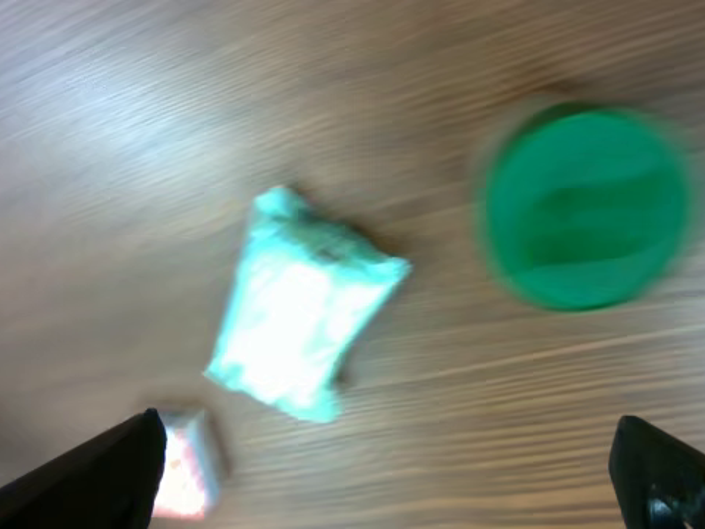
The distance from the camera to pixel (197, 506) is 34.0 centimeters.
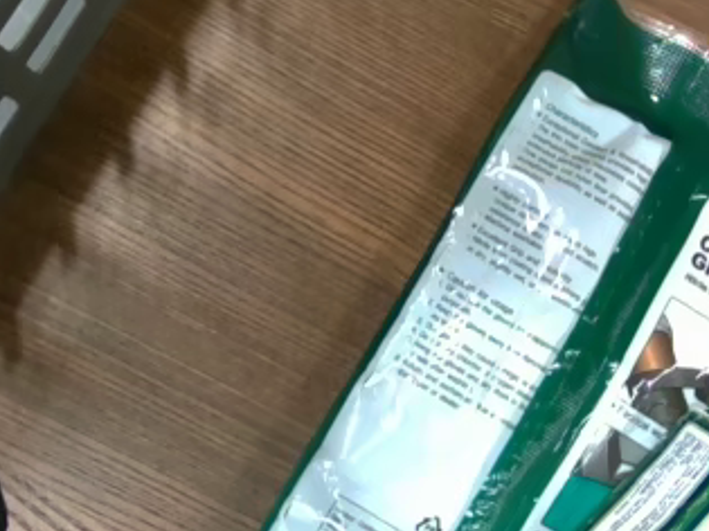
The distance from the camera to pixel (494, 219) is 24.2 centimeters.
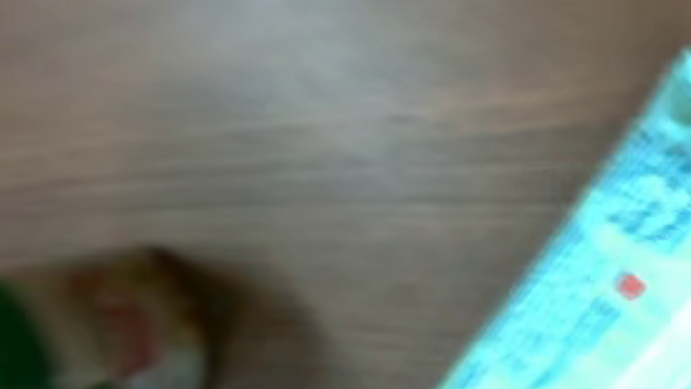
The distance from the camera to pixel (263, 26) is 26.4 centimeters.
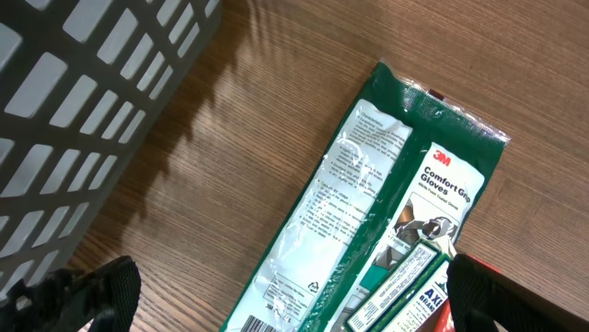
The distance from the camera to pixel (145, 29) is 15.7 centimeters.
